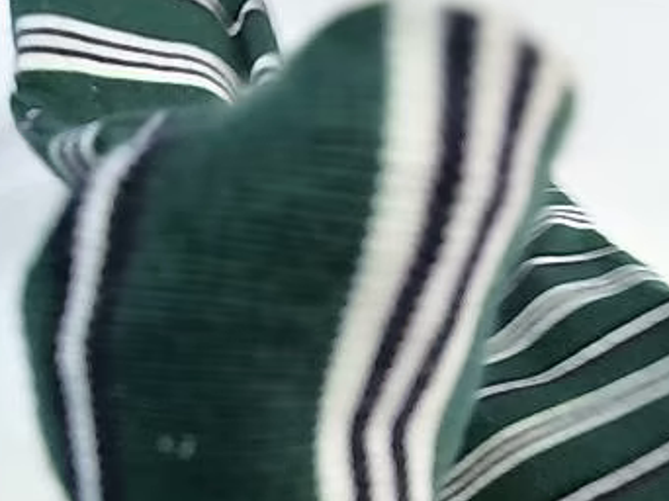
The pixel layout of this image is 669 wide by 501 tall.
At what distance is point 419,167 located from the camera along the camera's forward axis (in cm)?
6.6

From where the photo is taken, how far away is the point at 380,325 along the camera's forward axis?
0.064 metres

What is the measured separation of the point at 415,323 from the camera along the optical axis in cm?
6.6

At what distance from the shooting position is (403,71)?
0.223 feet

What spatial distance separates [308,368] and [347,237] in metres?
0.014

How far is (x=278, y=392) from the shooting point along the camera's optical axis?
0.058m

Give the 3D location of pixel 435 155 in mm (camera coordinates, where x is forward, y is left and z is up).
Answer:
(67, -11, 10)

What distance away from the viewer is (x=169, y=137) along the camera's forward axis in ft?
0.231

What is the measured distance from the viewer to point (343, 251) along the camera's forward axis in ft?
0.205

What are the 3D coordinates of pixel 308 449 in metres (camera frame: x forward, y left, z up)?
(0.058, 0.003, -0.020)

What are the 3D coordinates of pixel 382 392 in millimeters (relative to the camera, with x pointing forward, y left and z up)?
(64, -5, -16)

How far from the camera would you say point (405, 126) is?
0.066 m

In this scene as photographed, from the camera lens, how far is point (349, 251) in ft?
0.205
